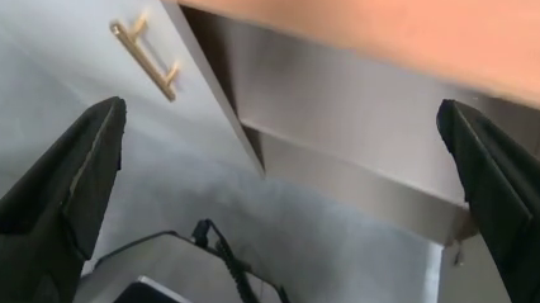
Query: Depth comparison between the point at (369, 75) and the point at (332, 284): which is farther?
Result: point at (332, 284)
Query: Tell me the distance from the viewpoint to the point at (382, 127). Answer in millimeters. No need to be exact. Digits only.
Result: 621
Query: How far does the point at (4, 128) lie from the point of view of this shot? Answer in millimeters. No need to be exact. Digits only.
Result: 749
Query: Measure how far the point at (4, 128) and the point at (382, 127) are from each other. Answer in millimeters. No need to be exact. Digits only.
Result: 672
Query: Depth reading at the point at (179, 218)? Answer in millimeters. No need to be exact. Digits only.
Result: 1033
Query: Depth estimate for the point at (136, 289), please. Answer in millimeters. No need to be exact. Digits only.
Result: 759
